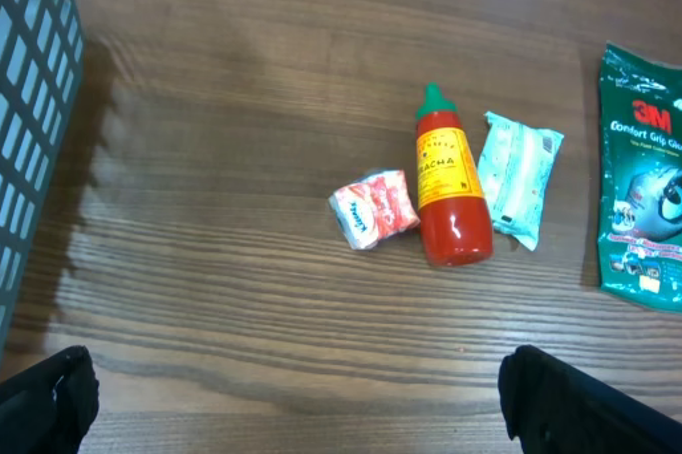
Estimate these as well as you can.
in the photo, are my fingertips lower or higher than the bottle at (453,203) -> Lower.
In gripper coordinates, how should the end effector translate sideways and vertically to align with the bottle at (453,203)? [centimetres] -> Right 12.6 centimetres / down 7.9 centimetres.
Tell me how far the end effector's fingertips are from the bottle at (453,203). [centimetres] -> Approximately 30.1 centimetres.
